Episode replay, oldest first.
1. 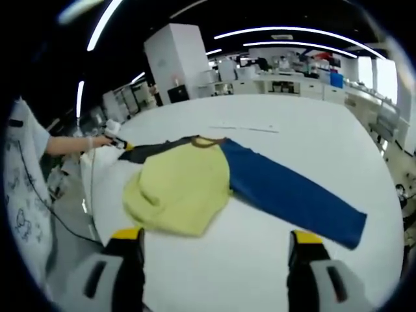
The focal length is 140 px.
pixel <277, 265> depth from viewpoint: 150 mm
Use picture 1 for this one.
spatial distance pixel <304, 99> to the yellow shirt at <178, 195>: 958 mm
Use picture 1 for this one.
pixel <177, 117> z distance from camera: 834 mm
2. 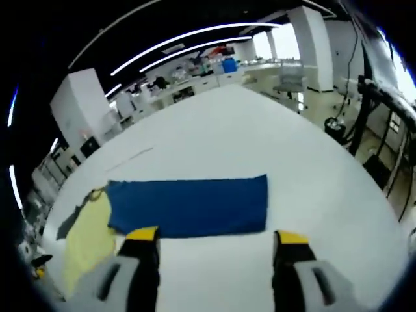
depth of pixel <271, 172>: 209 mm
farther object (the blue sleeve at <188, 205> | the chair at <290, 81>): the chair
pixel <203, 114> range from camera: 505 mm
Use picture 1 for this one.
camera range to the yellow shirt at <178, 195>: 300 mm
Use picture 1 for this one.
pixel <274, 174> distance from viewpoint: 289 mm
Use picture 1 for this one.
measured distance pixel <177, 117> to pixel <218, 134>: 462 mm
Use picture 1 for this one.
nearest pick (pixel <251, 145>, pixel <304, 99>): pixel <251, 145>
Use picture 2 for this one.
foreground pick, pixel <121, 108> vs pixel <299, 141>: pixel <299, 141>
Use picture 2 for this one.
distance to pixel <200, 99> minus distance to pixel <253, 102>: 276 mm
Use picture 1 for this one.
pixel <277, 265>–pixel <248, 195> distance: 145 mm
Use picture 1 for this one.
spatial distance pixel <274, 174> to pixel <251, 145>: 143 mm
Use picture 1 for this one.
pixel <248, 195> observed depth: 256 mm
